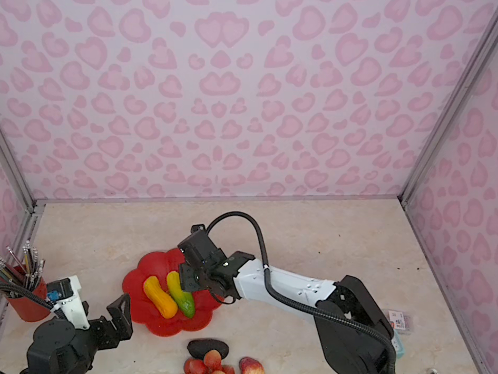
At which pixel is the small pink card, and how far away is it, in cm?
(397, 321), 94.0 cm
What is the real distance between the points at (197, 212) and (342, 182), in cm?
46.2
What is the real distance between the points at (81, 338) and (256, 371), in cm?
39.7
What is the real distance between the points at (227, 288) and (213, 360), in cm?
18.2
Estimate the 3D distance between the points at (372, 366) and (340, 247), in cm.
61.0
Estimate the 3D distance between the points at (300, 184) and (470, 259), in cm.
49.2
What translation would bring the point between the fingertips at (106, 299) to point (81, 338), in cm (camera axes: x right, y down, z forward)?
-1.3, 4.4, -11.7
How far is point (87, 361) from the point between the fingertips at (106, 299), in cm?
15.0
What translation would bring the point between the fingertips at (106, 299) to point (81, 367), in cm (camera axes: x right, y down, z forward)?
-0.5, 8.0, -14.7
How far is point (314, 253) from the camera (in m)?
1.107
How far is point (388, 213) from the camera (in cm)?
121.6
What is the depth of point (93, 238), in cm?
114.9
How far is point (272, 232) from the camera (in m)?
1.158
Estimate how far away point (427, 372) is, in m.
0.881
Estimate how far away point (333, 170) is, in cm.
119.4
